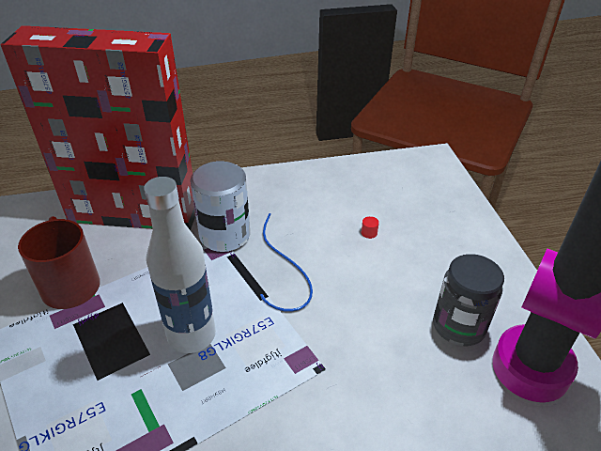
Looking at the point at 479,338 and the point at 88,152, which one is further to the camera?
the point at 88,152

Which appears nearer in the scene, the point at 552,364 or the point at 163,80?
the point at 552,364

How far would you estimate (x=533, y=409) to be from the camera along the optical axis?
0.61 m

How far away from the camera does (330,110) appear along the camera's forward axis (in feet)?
7.28

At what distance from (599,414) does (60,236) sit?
0.68m

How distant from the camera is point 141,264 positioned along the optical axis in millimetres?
766

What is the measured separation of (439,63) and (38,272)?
2569mm

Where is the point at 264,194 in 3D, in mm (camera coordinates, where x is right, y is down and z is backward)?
(-58, -50, -880)

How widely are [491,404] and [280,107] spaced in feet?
6.75

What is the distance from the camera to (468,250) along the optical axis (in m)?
0.79

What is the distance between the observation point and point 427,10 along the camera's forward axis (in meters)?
1.66

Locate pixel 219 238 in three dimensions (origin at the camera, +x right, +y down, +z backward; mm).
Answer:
(-112, 17, -759)

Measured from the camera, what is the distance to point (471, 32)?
163.1 centimetres

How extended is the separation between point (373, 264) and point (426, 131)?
872 millimetres

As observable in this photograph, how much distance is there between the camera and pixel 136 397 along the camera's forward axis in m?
0.61

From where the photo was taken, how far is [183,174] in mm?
760

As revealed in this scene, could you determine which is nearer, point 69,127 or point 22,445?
point 22,445
